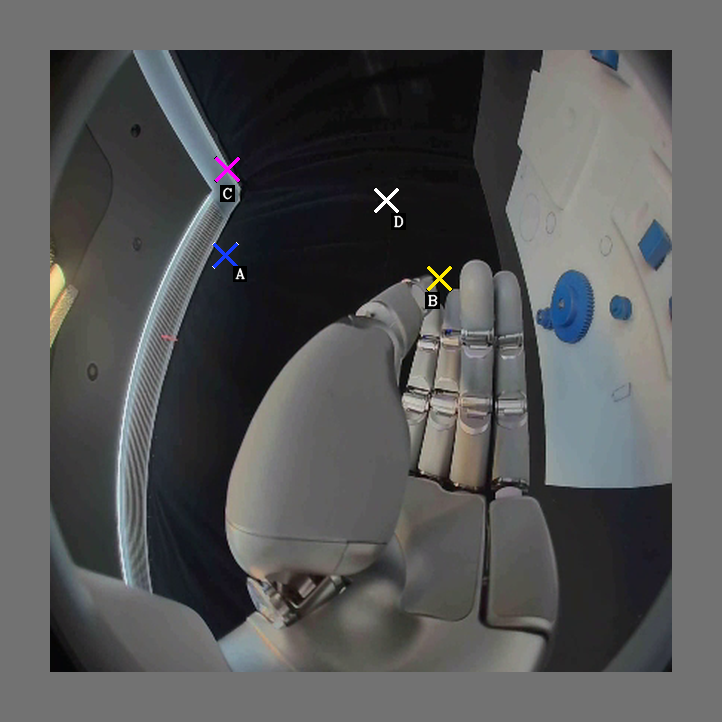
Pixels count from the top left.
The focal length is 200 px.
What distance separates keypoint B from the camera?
71.6 centimeters.
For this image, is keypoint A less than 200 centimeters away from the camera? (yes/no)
Yes.
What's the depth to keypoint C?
148.9 centimeters.
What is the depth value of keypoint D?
88.0 centimeters.
